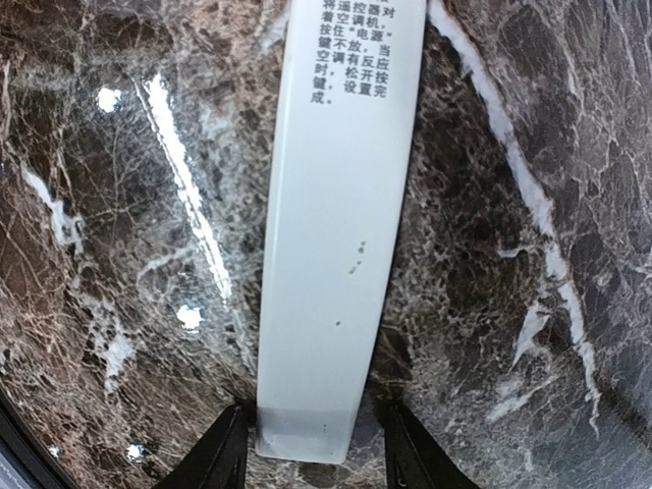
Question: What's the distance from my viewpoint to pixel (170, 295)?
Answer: 3.3 in

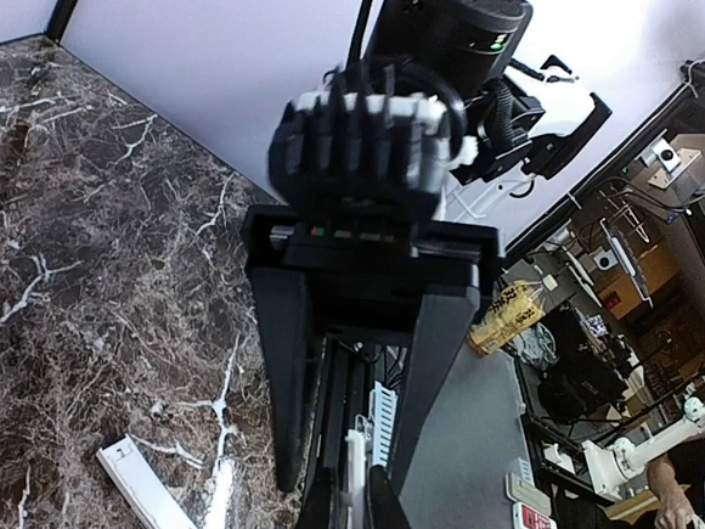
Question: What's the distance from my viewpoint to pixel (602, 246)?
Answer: 31.9 in

